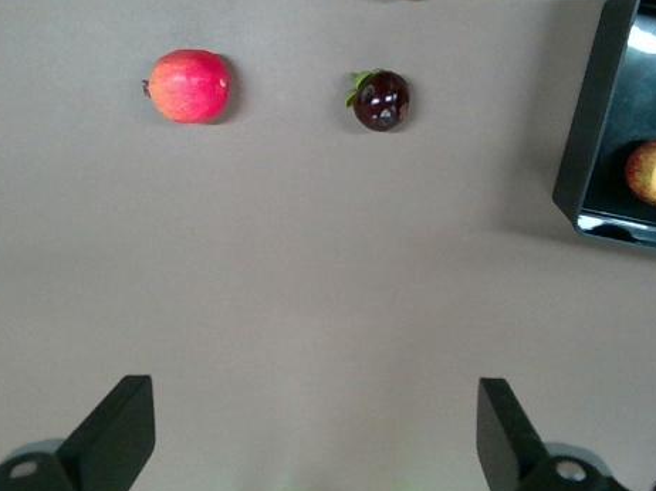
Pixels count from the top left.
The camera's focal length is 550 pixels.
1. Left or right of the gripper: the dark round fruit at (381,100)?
right
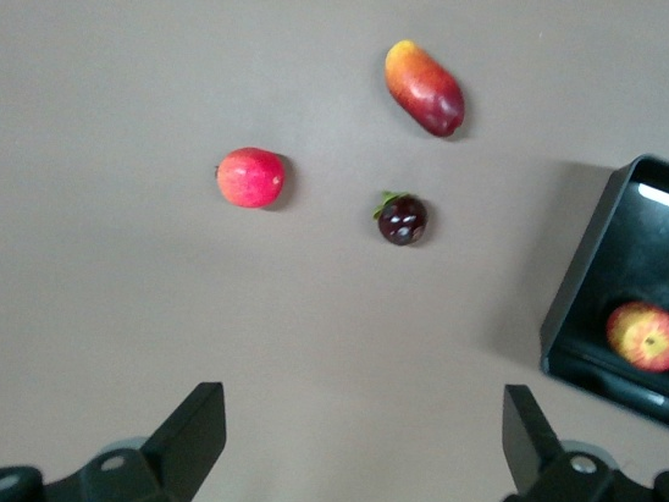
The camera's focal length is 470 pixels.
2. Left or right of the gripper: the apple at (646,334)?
right
